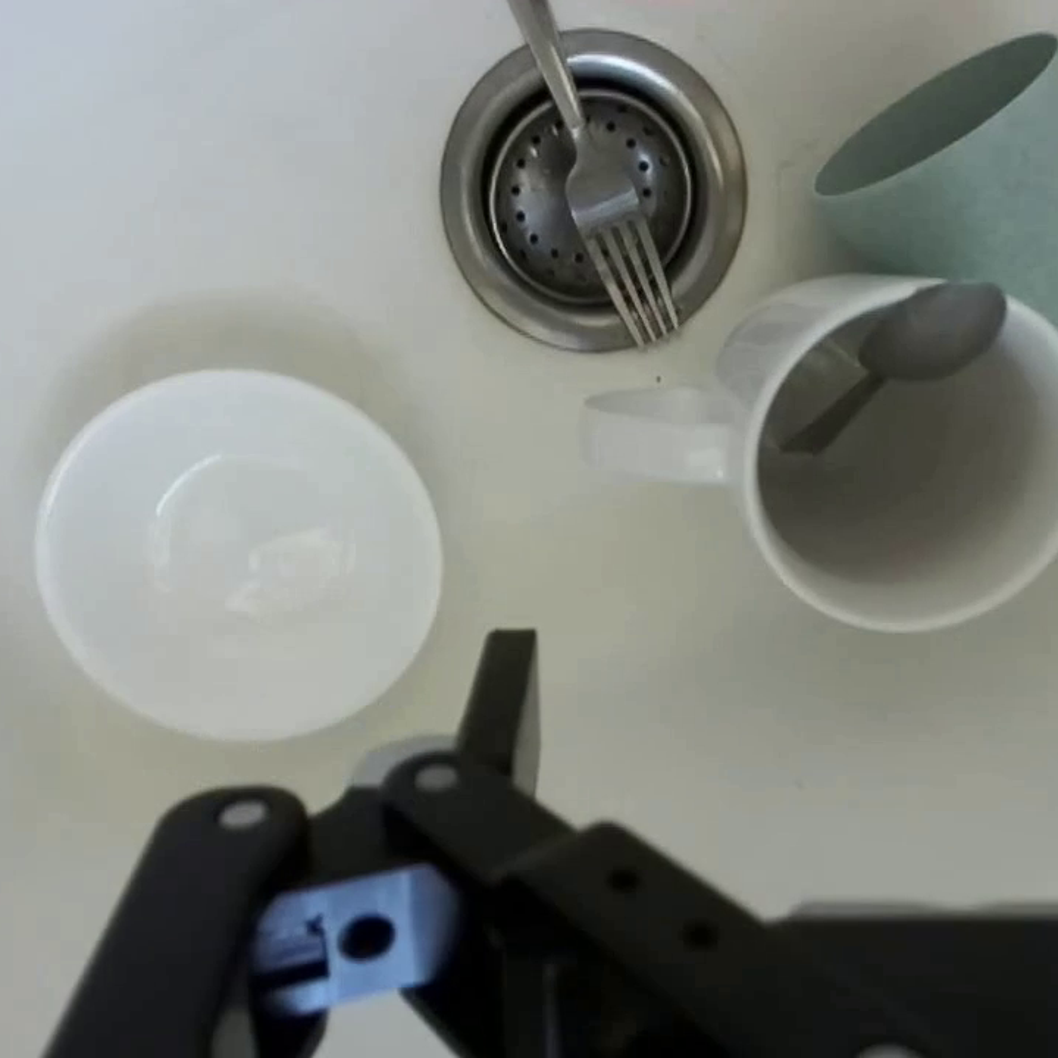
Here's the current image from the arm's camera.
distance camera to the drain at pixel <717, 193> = 0.421 m
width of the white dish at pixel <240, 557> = 0.145 m
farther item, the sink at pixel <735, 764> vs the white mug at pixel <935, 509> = The sink
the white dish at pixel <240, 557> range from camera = 0.414 m
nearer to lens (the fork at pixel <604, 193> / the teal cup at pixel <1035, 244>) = The teal cup
